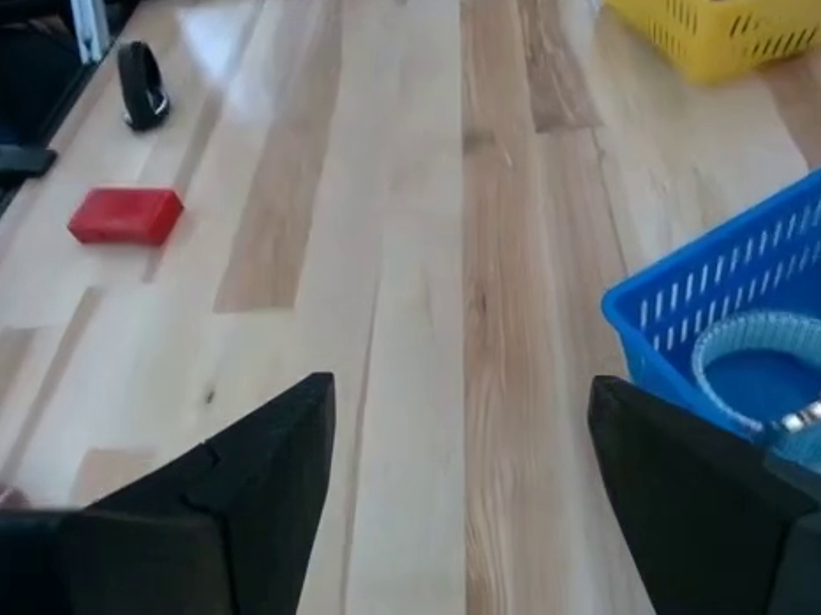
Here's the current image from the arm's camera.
- Do you know how far the fingertips are from the red block at [124, 215] in m? Leave out the unit.
= 0.305
